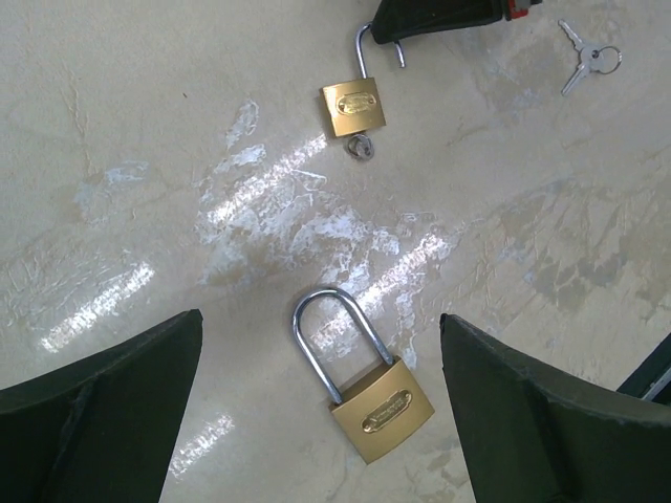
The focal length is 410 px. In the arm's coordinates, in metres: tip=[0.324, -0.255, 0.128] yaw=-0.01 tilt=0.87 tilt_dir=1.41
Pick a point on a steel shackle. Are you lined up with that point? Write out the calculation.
Steel shackle: at (320, 292)
Going straight down, the gripper lands at: (293, 295)
Error right in the image: about 0.016 m
Error up in the image: about 0.002 m
Image right, in the arm's axes = (cos(yaw), sin(yaw)) = (cos(-0.01), sin(-0.01)) = (1.000, -0.010)
Image up, in the arm's axes = (-sin(yaw), cos(yaw)) = (0.010, 1.000)
Move = error right * image right + error up * image up = 0.016 * (1.000, -0.010) + 0.002 * (0.010, 1.000) = (0.016, 0.002) m
Target = tip + move = (0.324, -0.255) + (0.016, 0.002) = (0.340, -0.253) m
Length of the move = sqrt(0.016^2 + 0.002^2) = 0.016 m
Lined up (within 0.02 m)? 0.016 < 0.02, so yes
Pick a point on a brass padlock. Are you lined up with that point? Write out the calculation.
Brass padlock: at (385, 406)
Going straight down, the gripper lands at: (293, 295)
Error right in the image: about 0.057 m
Error up in the image: about -0.069 m
Image right, in the arm's axes = (cos(yaw), sin(yaw)) = (cos(-0.01), sin(-0.01)) = (1.000, -0.010)
Image up, in the arm's axes = (-sin(yaw), cos(yaw)) = (0.010, 1.000)
Move = error right * image right + error up * image up = 0.057 * (1.000, -0.010) + (-0.069) * (0.010, 1.000) = (0.056, -0.070) m
Target = tip + move = (0.324, -0.255) + (0.056, -0.070) = (0.380, -0.325) m
Length of the move = sqrt(0.056^2 + (-0.070)^2) = 0.090 m
Lined up (within 0.02 m)? 0.090 >= 0.02, so no
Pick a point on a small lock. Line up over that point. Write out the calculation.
Small lock: at (352, 102)
Going straight down, the gripper lands at: (293, 295)
Error right in the image: about 0.033 m
Error up in the image: about 0.120 m
Image right, in the arm's axes = (cos(yaw), sin(yaw)) = (cos(-0.01), sin(-0.01)) = (1.000, -0.010)
Image up, in the arm's axes = (-sin(yaw), cos(yaw)) = (0.010, 1.000)
Move = error right * image right + error up * image up = 0.033 * (1.000, -0.010) + 0.120 * (0.010, 1.000) = (0.034, 0.120) m
Target = tip + move = (0.324, -0.255) + (0.034, 0.120) = (0.358, -0.135) m
Length of the move = sqrt(0.034^2 + 0.120^2) = 0.125 m
Lined up before the move (within 0.02 m)? 0.125 >= 0.02, so no
